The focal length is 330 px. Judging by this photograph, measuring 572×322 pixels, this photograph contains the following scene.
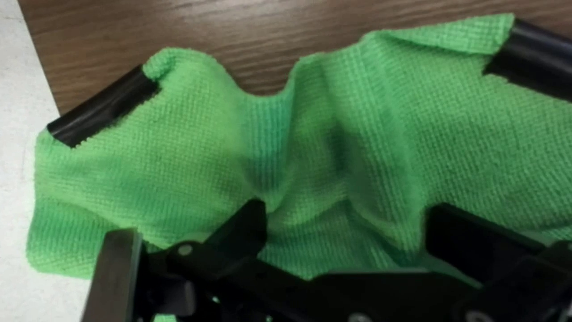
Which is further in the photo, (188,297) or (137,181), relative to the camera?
(137,181)

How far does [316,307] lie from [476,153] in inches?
3.72

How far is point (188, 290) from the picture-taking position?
0.105 metres

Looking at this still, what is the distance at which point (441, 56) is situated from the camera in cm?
12.6

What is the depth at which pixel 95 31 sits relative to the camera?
0.469 feet

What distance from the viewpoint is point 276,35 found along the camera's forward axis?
0.448 feet

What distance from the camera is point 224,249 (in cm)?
10.6

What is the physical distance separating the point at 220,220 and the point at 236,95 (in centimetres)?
5.7

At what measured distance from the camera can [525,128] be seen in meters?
0.124

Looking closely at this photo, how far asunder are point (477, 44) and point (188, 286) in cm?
13.2

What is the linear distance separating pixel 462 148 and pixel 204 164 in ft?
0.355

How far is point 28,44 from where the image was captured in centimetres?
15.3

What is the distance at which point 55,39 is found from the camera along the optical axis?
0.478 feet

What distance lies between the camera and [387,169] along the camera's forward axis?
0.419 ft

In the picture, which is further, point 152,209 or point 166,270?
point 152,209

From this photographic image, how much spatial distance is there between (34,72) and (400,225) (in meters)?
0.181

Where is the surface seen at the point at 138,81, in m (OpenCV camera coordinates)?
(-0.064, -0.035, 0.141)

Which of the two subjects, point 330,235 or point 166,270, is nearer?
point 166,270

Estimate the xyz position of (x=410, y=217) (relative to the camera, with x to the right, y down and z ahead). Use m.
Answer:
(0.049, 0.022, 0.132)

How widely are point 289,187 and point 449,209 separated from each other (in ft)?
0.217

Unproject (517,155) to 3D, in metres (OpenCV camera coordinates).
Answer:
(0.089, -0.003, 0.127)
